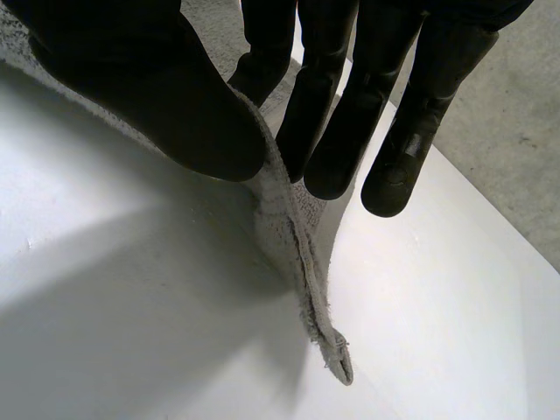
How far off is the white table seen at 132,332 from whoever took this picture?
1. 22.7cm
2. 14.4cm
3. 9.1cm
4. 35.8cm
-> 2
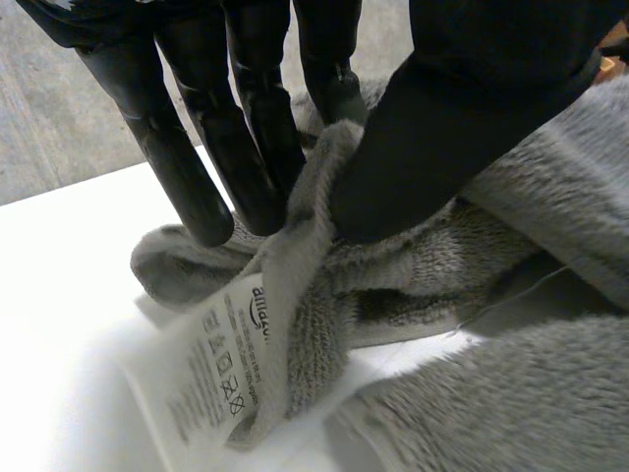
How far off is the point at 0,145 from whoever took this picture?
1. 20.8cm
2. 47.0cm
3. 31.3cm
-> 2
